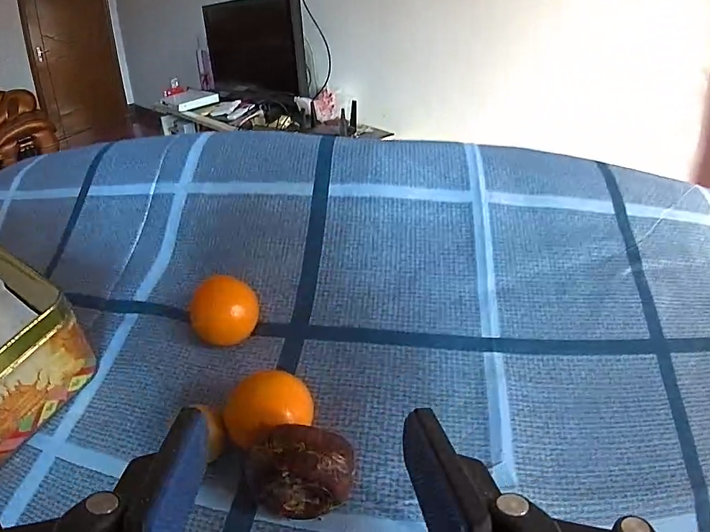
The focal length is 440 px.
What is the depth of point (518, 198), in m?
0.256
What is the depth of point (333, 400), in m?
0.201
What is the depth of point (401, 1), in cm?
117.3
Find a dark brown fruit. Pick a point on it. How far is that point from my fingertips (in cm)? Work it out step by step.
Where the fingertips would meet: pixel (307, 424), depth ≈ 12.9 cm
Dark brown fruit: pixel (300, 468), depth ≈ 14.2 cm
Ahead = object depth - fingertip depth = 14.2 - 12.9 = 1.3 cm
Right of the fingertips ≈ -0.2 cm
Down from the fingertips ≈ 1.9 cm
Total distance = sqrt(ahead^2 + right^2 + down^2) = sqrt(1.3^2 + (-0.2)^2 + 1.9^2) = 2.3 cm
